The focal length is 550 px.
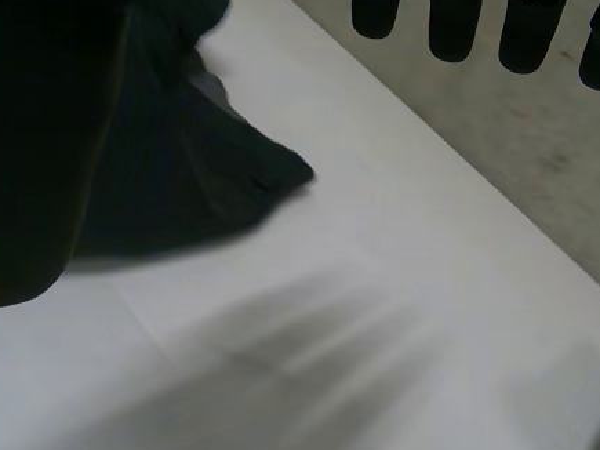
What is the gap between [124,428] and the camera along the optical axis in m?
0.201

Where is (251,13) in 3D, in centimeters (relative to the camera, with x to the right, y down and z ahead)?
(-5.5, -24.7, 65.7)

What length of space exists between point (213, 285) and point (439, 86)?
0.524 meters

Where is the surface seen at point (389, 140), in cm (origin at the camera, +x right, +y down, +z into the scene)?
(9.6, -9.0, 58.2)

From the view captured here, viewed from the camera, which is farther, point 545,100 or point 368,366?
point 545,100

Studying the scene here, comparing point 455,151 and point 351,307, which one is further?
point 455,151

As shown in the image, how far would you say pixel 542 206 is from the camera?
0.644 meters

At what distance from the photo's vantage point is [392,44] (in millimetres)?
733

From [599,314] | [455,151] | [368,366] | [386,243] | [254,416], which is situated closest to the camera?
[254,416]

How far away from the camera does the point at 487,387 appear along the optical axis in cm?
33.0

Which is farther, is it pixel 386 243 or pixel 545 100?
pixel 545 100

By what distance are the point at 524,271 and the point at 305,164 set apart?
25.2 centimetres

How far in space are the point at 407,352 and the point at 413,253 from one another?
0.114 m

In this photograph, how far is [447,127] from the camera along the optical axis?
0.705 metres

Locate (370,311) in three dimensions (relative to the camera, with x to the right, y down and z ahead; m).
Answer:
(0.043, 0.053, 0.329)

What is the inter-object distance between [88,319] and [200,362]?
0.161 ft

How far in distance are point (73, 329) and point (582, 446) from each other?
0.316 meters

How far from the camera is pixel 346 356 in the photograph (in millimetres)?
288

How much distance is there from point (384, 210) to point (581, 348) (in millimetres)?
212

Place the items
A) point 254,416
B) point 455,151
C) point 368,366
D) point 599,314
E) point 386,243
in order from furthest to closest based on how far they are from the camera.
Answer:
point 455,151, point 599,314, point 386,243, point 368,366, point 254,416

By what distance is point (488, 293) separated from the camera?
17.00 inches

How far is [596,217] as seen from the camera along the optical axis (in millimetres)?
608

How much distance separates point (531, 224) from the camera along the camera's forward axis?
0.647 m
